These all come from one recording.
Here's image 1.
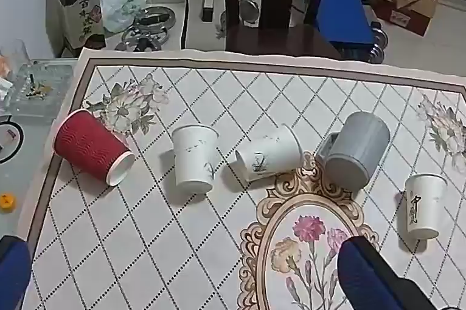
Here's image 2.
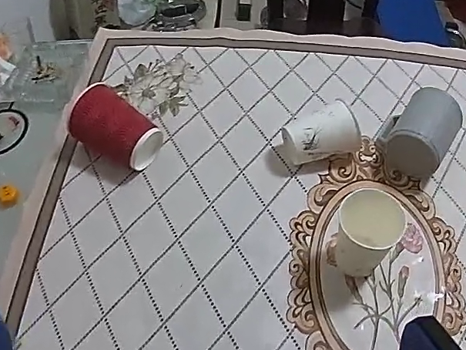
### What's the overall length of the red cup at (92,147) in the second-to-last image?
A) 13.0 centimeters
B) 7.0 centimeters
A

